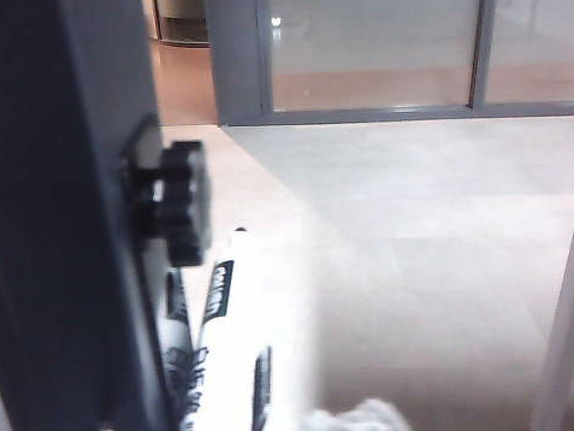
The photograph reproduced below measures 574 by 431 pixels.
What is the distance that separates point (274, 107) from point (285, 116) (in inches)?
2.72

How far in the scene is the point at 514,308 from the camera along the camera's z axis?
148.2cm

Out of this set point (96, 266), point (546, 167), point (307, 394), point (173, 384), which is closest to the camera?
point (96, 266)

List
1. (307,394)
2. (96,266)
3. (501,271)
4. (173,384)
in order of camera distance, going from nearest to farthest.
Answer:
(96,266), (173,384), (307,394), (501,271)

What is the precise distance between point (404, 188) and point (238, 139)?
3.031 feet

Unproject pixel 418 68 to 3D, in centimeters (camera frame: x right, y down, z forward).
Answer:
(62.8, -70.8, 267.0)

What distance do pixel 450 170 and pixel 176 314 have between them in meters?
2.270

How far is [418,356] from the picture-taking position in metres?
1.339

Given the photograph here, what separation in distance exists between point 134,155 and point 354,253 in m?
1.679

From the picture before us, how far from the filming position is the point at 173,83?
10.147 ft

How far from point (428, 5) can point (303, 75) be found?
0.640 meters

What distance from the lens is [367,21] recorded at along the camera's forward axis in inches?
101.01

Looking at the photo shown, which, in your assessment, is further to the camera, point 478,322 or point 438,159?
point 438,159

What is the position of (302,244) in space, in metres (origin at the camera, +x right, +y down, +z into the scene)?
(0.051, 0.097, 1.801)

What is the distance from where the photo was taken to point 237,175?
230.8 cm

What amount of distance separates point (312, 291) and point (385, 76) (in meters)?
1.483

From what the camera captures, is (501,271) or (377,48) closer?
(501,271)

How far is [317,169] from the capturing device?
2.326 meters

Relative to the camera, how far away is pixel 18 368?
0.096m

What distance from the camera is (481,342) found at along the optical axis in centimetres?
137.3

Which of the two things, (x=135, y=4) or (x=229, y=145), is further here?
(x=229, y=145)

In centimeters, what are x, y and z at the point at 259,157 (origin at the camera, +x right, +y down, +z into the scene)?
(-12.6, -26.5, 247.3)

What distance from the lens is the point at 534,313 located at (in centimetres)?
146.4
